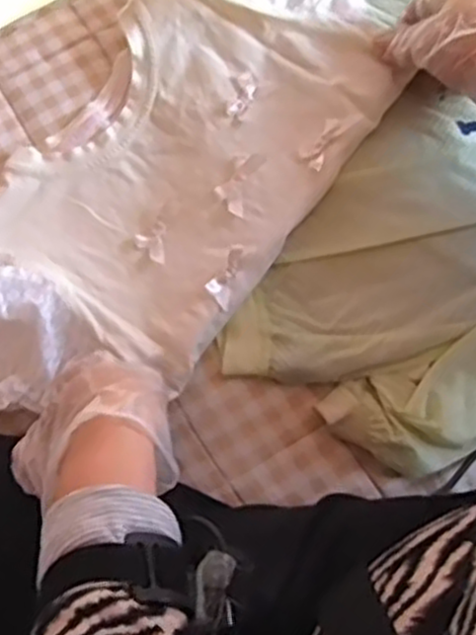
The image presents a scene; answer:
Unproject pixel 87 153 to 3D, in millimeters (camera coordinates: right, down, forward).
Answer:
(-112, -122, 568)

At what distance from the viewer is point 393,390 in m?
0.530

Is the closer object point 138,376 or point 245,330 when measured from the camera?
point 138,376

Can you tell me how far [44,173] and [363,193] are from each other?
0.234 m

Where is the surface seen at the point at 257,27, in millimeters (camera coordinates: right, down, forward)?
(14, -217, 578)

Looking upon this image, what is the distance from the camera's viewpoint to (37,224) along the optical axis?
1.822 feet

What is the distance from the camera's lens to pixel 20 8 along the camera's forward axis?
131.4cm

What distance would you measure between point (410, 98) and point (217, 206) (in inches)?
6.92

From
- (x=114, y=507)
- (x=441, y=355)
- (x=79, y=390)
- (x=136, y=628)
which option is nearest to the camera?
(x=136, y=628)

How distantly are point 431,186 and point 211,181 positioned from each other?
0.159 m

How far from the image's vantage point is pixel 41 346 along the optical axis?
527 millimetres

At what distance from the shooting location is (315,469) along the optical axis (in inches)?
21.19

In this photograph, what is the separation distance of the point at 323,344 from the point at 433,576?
20.5 centimetres

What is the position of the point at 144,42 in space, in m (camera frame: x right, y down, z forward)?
(-0.070, -0.206, 0.576)

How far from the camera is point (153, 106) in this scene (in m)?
0.577

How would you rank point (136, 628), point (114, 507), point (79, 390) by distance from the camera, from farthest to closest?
point (79, 390), point (114, 507), point (136, 628)

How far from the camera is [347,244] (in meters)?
0.551

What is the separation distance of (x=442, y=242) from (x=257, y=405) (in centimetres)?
17.3

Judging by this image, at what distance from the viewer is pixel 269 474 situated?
0.534 meters

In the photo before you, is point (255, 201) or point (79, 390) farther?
point (255, 201)

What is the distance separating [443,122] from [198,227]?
20.3 cm

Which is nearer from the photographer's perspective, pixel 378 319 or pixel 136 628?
pixel 136 628

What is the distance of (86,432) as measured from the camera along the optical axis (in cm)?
39.5
